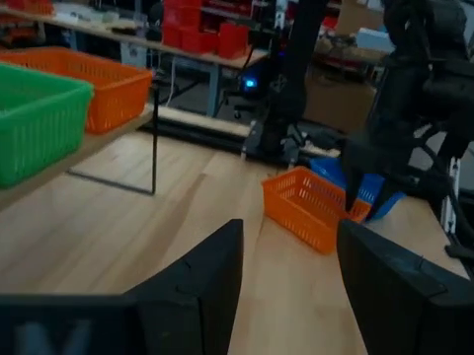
Left or right: which way must the jaws travel to line up with the green basket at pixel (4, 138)? Format: JSON
Answer:
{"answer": "left"}
Robot self-check: advance 300mm in gripper direction; still short of the green basket? Format: JSON
Answer:
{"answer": false}
